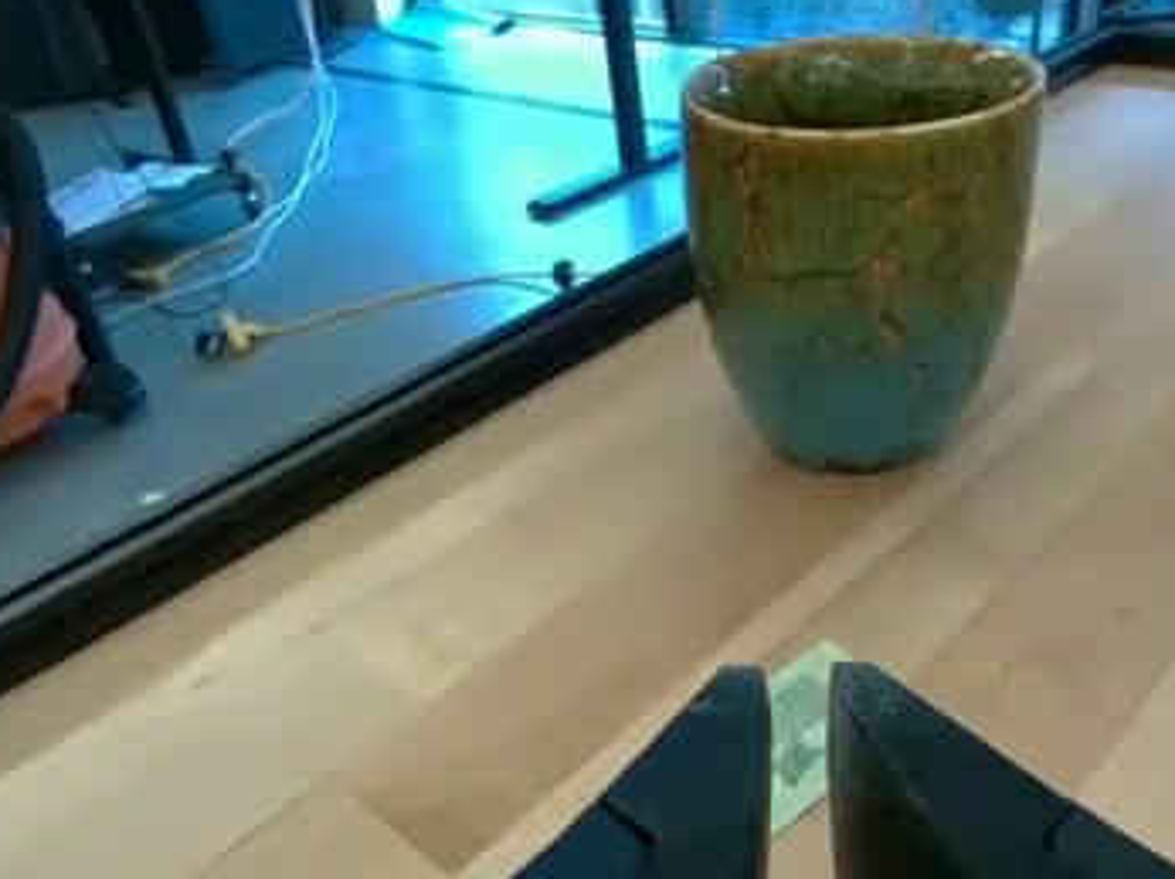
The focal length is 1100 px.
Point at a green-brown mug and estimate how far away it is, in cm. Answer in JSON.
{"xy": [860, 137], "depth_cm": 26.8}
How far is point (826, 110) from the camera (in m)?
0.351
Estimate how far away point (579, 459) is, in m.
0.374
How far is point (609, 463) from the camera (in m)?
0.370
